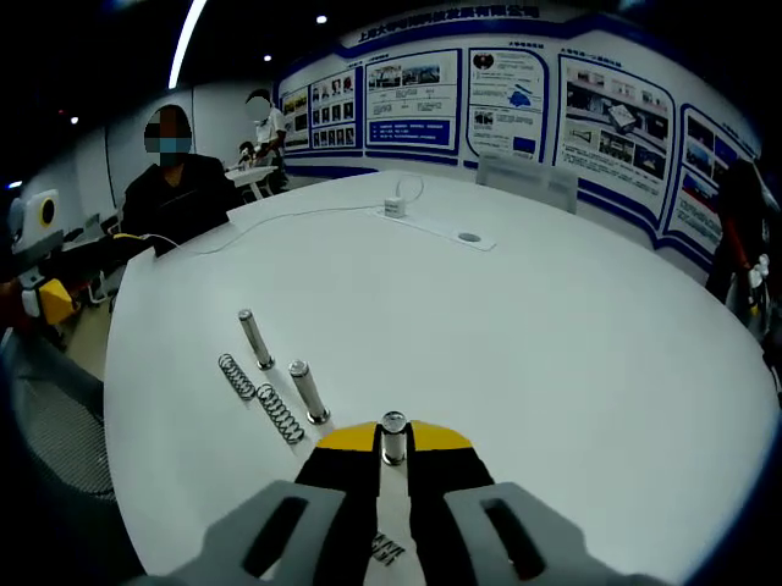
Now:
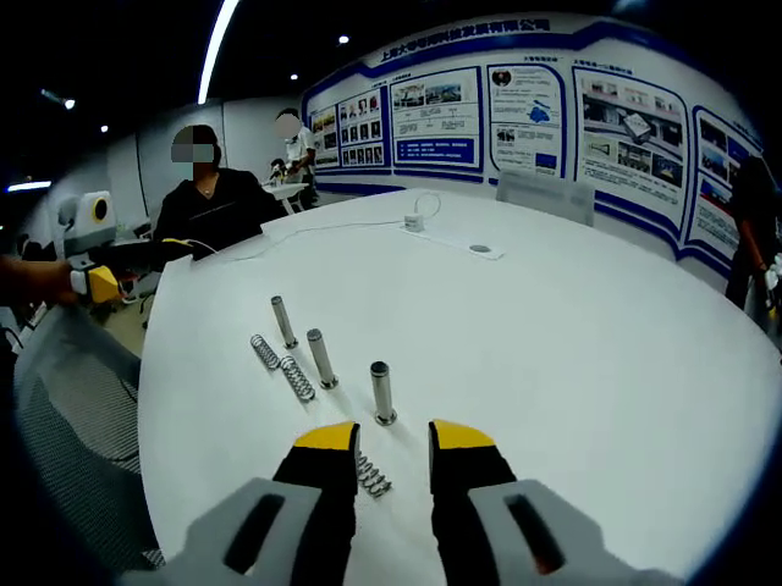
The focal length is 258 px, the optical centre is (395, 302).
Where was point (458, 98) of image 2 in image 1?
[436, 79]
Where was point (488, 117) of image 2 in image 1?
[466, 100]
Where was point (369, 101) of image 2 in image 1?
[343, 82]
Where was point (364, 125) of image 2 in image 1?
[337, 106]
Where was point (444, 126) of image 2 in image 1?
[419, 107]
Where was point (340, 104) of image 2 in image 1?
[313, 85]
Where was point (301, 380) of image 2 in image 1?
[283, 414]
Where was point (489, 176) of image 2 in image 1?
[464, 158]
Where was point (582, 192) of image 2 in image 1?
[561, 178]
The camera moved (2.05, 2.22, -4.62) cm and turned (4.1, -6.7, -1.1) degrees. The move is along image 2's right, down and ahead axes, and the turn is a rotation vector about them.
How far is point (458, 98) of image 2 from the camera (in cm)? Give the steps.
In image 1: (436, 79)
Lens distortion: too large to triangulate
Estimated depth ~ 176.8 cm
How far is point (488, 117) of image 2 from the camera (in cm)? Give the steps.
In image 1: (466, 100)
Lens distortion: too large to triangulate
Estimated depth ~ 169.1 cm
